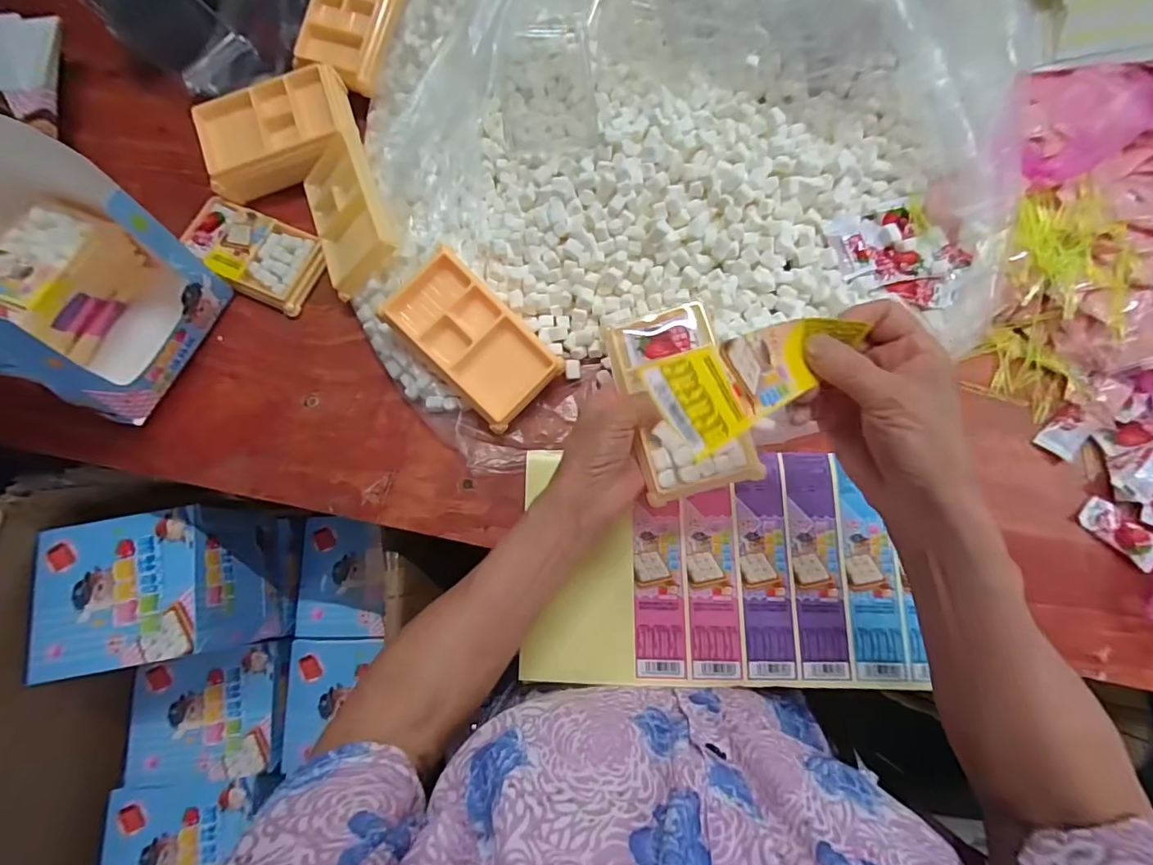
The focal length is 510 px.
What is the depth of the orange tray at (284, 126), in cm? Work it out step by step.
Endpoints: (203, 159), (351, 106)
Actual span ~ 14.5 cm
Apparent span = sqrt((351 - 203)**2 + (159 - 106)**2) = 157 px
Distance from the camera = focal length * actual span / apparent span = 510 * 14.5 / 157 = 47.1 cm
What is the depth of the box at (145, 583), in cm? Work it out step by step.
Endpoints: (31, 609), (298, 562)
Actual span ~ 30.1 cm
Apparent span = sqrt((298 - 31)**2 + (609 - 562)**2) = 271 px
Distance from the camera = focal length * actual span / apparent span = 510 * 30.1 / 271 = 56.6 cm
